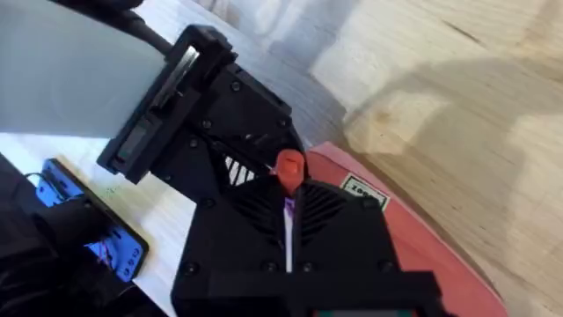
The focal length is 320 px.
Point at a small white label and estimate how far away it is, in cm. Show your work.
Location: (356, 185)
Edge pixels: (344, 179), (387, 203)
Apparent size = √((387 − 344)² + (203 − 179)²) = 49 px
Real size ≈ 3.5 cm
Depth = focal length × real size / apparent size = 320 × 3.5 / 49 = 22.9 cm
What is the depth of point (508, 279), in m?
0.261
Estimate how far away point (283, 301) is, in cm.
9.8
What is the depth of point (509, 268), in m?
0.259
